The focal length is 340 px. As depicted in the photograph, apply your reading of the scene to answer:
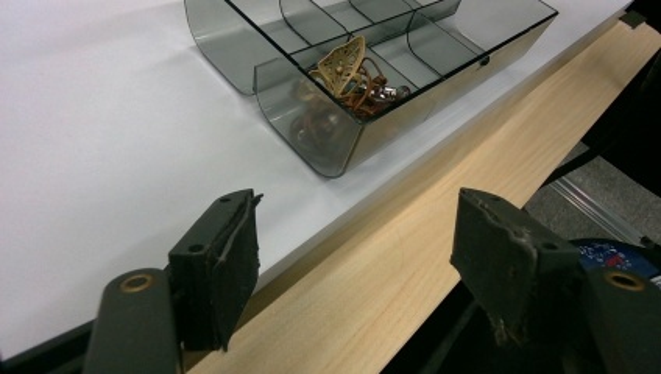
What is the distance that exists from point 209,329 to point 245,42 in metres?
0.12

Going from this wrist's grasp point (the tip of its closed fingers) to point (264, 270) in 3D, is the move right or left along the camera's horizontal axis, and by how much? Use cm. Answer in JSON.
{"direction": "left", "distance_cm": 3.5}

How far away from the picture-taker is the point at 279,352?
0.13 metres

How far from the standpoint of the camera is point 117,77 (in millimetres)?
164

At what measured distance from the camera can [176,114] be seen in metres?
0.16

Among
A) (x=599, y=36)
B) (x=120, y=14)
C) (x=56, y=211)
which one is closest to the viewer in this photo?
(x=56, y=211)

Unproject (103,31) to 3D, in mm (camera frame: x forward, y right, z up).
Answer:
(179, -121, 83)

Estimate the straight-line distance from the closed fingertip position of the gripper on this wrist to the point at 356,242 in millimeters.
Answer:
56

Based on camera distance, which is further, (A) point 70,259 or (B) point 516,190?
(B) point 516,190

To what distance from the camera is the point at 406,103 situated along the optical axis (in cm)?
13.1

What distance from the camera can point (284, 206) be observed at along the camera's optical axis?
146mm

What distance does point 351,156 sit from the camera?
134 millimetres

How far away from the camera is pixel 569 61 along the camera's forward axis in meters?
0.31

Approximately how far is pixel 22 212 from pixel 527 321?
16.0 cm

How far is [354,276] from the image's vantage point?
0.16 meters

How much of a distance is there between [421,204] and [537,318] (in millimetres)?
123

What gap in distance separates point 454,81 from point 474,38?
4.83 inches

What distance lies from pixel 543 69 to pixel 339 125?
22.6cm

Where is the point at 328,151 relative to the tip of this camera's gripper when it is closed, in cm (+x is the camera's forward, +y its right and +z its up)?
(2.8, -1.1, 2.2)

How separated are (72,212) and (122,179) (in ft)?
0.07

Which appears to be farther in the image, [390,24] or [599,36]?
[599,36]

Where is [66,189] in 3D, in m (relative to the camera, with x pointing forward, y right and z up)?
(0.129, -0.101, -0.001)

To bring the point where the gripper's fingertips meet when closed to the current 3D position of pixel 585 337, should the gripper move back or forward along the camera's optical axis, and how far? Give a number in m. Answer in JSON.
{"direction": "back", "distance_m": 0.052}

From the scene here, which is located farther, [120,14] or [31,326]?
[120,14]

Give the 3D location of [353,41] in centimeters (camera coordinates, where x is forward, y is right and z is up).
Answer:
(15.3, 1.0, 6.6)

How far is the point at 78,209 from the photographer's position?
0.13m

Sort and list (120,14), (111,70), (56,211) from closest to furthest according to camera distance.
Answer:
(56,211), (111,70), (120,14)
